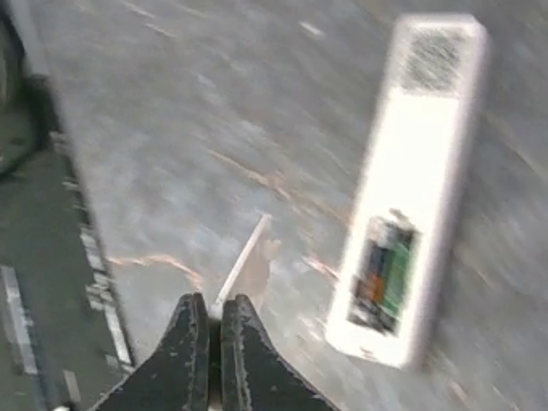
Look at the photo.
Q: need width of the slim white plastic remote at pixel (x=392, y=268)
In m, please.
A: 0.040m
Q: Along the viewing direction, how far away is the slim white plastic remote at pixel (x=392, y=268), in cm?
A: 28.5cm
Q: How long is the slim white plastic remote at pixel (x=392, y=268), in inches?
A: 5.9in
